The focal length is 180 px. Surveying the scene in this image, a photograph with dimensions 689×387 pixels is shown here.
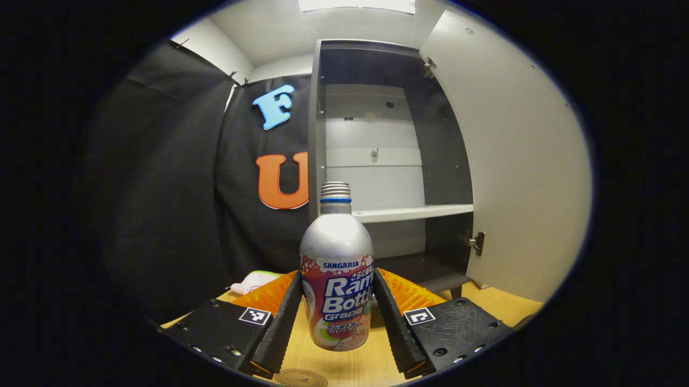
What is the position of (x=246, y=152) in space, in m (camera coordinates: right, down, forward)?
(-0.466, -0.235, 0.722)

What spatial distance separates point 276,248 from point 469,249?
2.256 feet

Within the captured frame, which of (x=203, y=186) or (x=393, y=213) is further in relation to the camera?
(x=203, y=186)

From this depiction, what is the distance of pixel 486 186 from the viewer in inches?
10.22

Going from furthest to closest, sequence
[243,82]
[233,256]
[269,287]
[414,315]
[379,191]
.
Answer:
1. [243,82]
2. [233,256]
3. [379,191]
4. [269,287]
5. [414,315]

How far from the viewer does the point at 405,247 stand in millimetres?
506

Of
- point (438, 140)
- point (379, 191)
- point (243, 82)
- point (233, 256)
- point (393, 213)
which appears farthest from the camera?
point (243, 82)

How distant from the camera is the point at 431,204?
0.50m

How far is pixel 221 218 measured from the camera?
67.3 centimetres

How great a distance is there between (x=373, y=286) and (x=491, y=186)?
0.31m

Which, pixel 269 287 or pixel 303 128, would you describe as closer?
pixel 269 287

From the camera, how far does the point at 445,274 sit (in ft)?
1.04

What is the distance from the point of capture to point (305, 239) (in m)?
0.12

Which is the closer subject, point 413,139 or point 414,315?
point 414,315

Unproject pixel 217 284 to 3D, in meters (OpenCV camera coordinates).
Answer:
(-0.604, 0.484, 0.556)

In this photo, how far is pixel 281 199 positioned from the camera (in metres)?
0.68

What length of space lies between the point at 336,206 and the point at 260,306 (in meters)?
0.10

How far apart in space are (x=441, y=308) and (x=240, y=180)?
2.720 ft

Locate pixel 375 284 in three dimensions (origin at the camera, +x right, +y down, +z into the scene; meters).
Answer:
(0.026, 0.079, 0.117)

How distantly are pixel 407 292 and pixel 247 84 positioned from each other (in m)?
1.32

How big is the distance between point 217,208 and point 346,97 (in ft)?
2.63

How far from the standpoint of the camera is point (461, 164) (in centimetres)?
33.8

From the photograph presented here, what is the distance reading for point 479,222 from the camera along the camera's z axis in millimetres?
277
